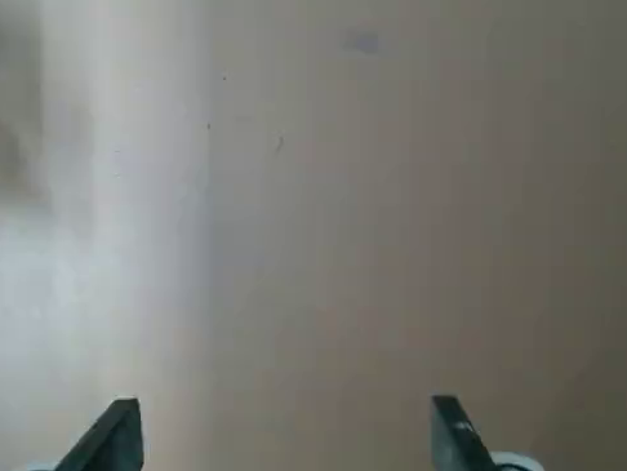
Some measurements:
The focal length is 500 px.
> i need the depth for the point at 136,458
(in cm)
14.2
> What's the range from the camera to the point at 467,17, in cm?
53.7
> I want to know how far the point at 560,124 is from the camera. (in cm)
55.3
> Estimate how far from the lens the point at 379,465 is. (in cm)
64.5
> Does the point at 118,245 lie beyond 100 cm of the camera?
No.
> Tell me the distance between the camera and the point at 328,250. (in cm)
59.7
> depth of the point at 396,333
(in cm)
61.1
